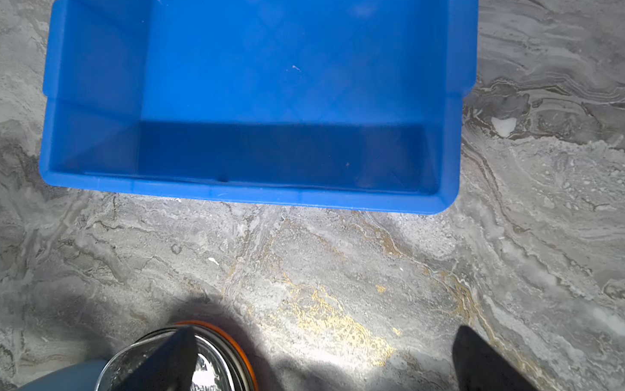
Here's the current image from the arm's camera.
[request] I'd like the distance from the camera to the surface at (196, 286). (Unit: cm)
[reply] 34.4 centimeters
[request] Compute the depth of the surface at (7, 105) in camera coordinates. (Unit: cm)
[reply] 43.1 centimeters
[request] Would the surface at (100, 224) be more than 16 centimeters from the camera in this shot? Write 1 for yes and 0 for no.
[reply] 1
